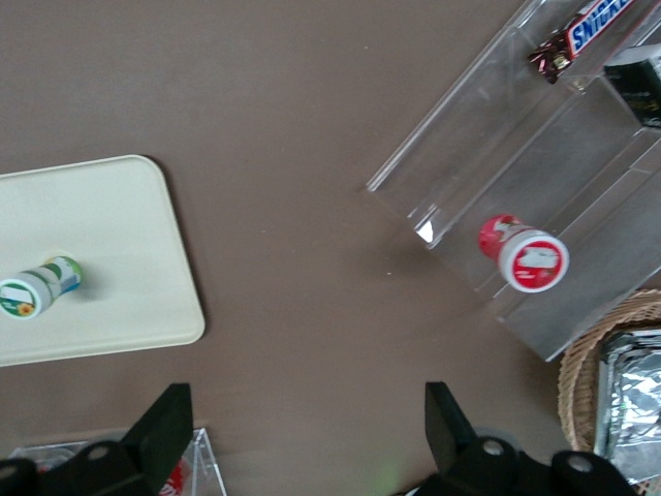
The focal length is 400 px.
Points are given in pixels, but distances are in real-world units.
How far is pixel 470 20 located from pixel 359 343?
42.9cm

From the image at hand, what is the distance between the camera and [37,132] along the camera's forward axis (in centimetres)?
48.3

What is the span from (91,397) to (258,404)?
0.260 meters

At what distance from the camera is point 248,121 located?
476 mm

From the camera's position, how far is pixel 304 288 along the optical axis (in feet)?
1.793

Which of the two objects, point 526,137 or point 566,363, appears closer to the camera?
point 526,137

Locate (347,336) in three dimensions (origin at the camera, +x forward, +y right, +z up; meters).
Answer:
(0.570, 0.018, -0.125)

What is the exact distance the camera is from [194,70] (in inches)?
18.05

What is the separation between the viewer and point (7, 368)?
23.41 inches

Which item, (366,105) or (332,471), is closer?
(366,105)

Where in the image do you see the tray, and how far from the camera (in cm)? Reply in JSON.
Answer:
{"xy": [115, 238], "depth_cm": 52.4}

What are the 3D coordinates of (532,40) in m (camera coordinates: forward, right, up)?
(0.444, 0.222, 0.234)

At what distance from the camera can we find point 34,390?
1.991ft

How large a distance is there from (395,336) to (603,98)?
1.244ft

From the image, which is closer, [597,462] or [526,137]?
[597,462]

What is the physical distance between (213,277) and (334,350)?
20.0 centimetres

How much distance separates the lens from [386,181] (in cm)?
49.8

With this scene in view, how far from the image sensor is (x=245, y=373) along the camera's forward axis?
59.2 cm
